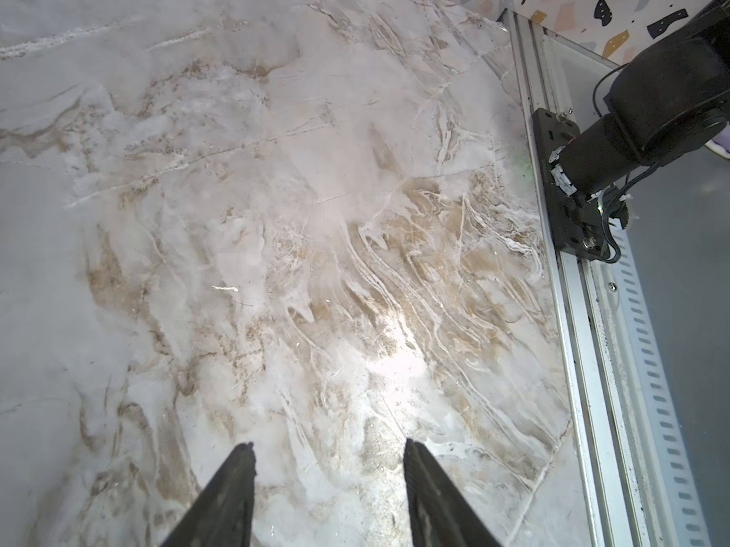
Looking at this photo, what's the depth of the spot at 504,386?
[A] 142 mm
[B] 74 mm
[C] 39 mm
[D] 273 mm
[D]
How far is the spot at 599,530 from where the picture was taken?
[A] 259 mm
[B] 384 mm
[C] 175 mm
[A]
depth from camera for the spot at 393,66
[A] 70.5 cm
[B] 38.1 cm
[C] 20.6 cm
[B]
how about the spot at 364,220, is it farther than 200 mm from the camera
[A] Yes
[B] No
[A]
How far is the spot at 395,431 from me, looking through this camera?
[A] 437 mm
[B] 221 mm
[B]
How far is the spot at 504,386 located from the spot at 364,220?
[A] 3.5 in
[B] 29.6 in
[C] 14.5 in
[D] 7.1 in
[D]
